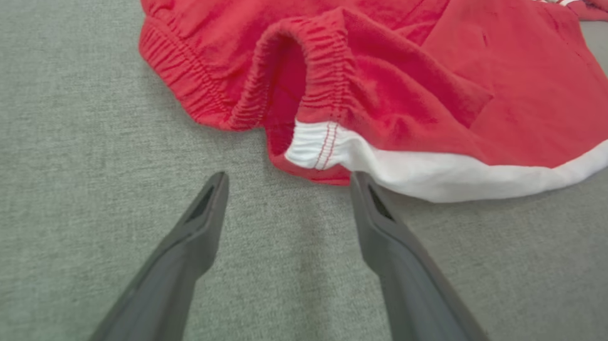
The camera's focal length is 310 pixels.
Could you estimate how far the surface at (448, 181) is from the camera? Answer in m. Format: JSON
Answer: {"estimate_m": 0.13}
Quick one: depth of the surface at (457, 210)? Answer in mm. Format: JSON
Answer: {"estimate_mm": 147}
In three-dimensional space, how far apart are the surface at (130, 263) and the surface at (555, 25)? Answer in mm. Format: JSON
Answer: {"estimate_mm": 327}
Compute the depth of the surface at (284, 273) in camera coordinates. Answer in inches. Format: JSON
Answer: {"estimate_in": 4}
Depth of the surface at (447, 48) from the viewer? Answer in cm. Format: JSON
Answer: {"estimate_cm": 17}
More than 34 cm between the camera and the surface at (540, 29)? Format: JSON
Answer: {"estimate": false}
